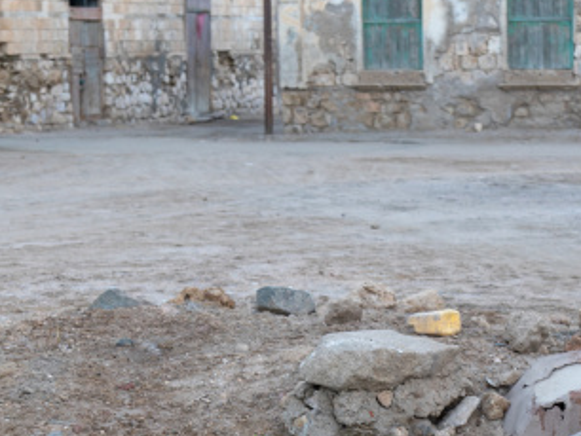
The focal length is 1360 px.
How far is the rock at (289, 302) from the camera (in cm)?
688.7
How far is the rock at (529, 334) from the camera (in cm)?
623.8
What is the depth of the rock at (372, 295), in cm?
686.7
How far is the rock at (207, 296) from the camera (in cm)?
708.2
